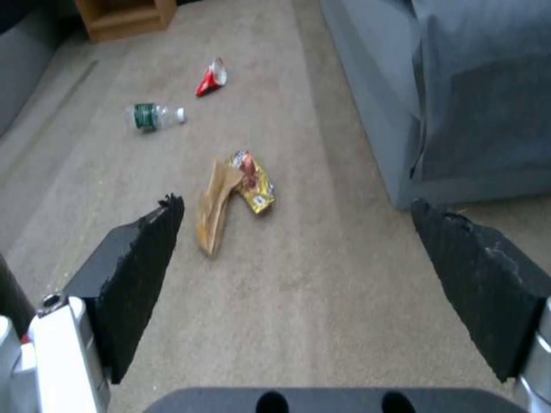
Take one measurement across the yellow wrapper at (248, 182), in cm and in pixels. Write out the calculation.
Physical size ≈ 7.5 cm
Edge pixels: (238, 190), (264, 170)
Size in pixels = √((264 - 238)² + (190 - 170)²) = 33 px
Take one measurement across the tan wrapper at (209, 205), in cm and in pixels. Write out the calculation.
Physical size ≈ 6.3 cm
Edge pixels: (198, 202), (225, 211)
Size in pixels = √((225 - 198)² + (211 - 202)²) = 28 px
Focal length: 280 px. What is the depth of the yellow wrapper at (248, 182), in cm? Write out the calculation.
Distance = focal length · physical size / size in pixels = 280 · 7.5 / 33 = 63.6 cm
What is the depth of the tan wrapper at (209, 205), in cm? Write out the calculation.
Distance = focal length · physical size / size in pixels = 280 · 6.3 / 28 = 63.0 cm
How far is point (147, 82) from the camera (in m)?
1.107
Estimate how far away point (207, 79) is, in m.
0.971
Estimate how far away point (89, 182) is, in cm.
77.4
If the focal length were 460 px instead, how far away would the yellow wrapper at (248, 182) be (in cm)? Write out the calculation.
Distance = focal length · physical size / size in pixels = 460 · 7.5 / 33 = 104.5 cm
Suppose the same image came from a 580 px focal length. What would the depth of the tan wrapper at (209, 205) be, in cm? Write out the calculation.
Distance = focal length · physical size / size in pixels = 580 · 6.3 / 28 = 130.5 cm
